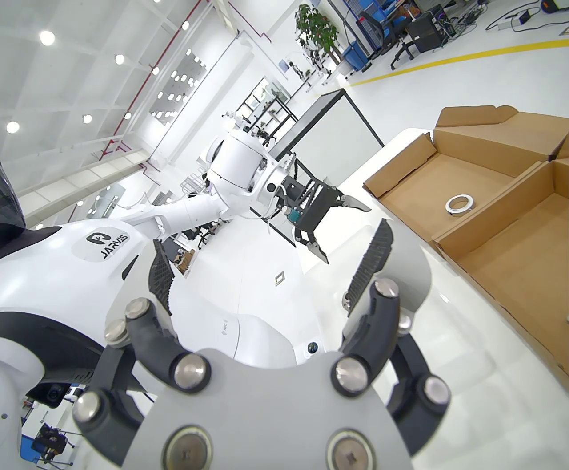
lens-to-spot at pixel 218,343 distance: 440 mm
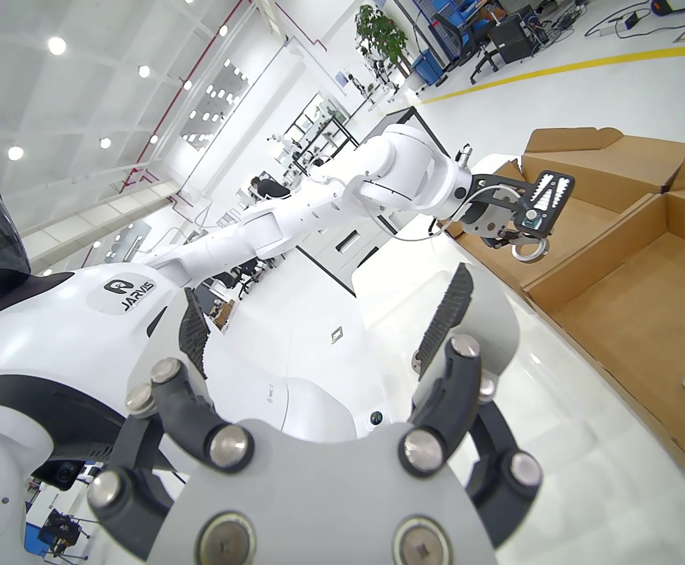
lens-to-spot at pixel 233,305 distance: 4942 mm
